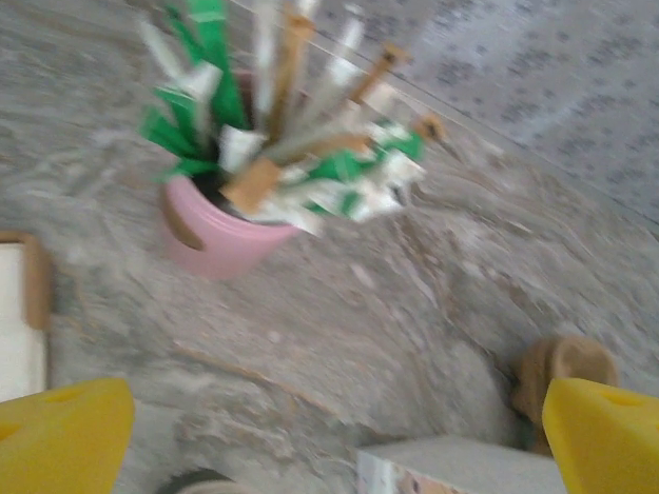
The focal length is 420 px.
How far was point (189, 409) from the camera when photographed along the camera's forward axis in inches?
13.23

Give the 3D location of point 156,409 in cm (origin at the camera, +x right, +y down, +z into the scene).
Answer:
(-13.7, 12.8, 32.6)

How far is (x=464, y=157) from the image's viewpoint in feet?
1.808

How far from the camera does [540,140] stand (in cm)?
61.5

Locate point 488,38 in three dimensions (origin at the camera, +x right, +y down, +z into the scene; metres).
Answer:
(0.186, -0.244, 0.478)

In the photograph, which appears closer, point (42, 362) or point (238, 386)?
point (42, 362)

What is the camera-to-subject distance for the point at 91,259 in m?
0.333

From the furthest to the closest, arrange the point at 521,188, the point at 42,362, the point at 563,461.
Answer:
1. the point at 521,188
2. the point at 42,362
3. the point at 563,461

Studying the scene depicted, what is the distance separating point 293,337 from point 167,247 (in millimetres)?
139

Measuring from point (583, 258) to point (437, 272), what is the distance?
0.281m

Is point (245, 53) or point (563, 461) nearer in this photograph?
point (563, 461)

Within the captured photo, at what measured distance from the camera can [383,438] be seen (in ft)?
1.316

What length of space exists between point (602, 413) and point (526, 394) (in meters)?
0.420

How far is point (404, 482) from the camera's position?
1.039 feet

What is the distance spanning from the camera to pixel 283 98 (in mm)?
262

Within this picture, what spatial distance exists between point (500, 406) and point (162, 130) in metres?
0.462

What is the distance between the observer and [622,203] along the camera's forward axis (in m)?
0.698

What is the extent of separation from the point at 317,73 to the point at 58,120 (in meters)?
0.273

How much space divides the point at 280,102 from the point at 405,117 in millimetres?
299

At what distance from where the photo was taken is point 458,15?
45.9 cm

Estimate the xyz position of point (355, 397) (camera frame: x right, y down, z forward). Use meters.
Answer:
(0.026, 0.146, 0.400)

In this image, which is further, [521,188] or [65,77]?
[521,188]

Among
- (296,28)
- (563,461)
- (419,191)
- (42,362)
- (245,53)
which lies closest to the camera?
(563,461)
